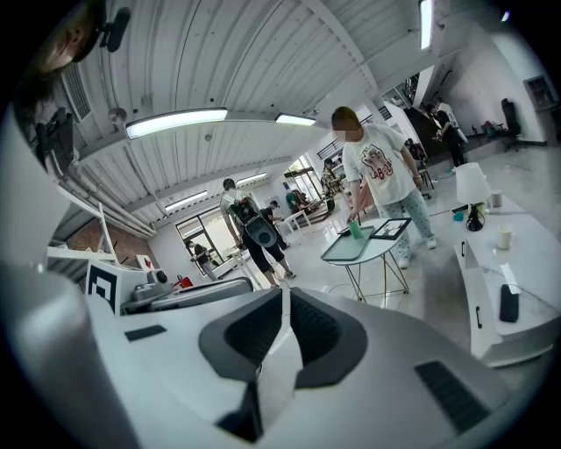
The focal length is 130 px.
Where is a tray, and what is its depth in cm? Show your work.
Location: (347, 248)
Opposite edges: (320, 257), (369, 239)
Span in the image = √((369 - 320)² + (257 - 239)²) = 52 px
Physical span ≈ 29.0 cm
Depth = focal length · physical span / span in the image = 130 · 29.0 / 52 = 72.5 cm
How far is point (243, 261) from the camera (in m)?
2.389
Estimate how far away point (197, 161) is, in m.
2.465
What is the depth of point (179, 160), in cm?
208.4
